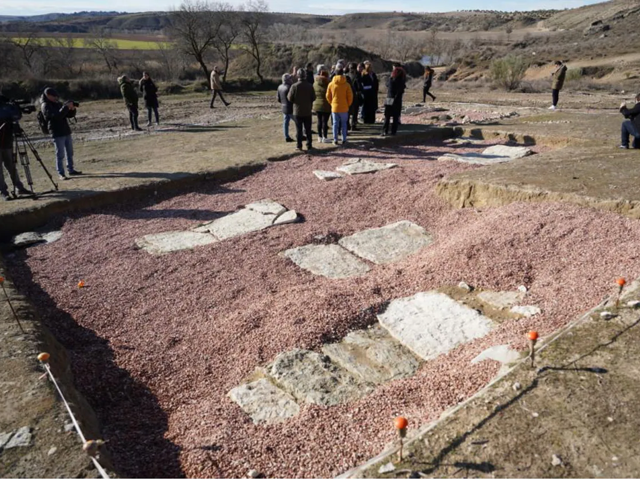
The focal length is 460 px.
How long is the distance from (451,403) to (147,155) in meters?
9.34

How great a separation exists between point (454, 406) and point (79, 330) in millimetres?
3553

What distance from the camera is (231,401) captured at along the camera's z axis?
3.37 metres

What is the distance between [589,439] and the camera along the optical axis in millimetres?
2350

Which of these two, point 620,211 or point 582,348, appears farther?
point 620,211

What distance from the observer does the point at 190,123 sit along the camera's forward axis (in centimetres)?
1471

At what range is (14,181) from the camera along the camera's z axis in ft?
24.0

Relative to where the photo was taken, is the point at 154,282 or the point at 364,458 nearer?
the point at 364,458

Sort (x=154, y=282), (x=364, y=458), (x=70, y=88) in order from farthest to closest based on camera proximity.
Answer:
(x=70, y=88)
(x=154, y=282)
(x=364, y=458)

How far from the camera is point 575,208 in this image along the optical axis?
222 inches

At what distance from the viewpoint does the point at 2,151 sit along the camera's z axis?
23.3 ft

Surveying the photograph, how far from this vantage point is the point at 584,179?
257 inches

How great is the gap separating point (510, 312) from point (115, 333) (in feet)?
12.1

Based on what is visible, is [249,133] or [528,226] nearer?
[528,226]

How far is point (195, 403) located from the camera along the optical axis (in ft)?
11.3

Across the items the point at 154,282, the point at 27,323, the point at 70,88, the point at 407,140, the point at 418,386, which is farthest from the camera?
the point at 70,88

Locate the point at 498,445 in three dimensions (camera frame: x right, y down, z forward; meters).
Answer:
(0.90, 1.04, 2.35)

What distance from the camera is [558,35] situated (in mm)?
46192

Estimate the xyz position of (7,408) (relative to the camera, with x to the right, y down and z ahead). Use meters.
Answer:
(-1.95, 1.05, 2.90)

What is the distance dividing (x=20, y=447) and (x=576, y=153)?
894 centimetres

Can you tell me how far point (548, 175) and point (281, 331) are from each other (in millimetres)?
4988

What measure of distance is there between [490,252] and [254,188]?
4.63m

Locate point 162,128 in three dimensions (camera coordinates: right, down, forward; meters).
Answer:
(-4.69, -3.31, 13.76)
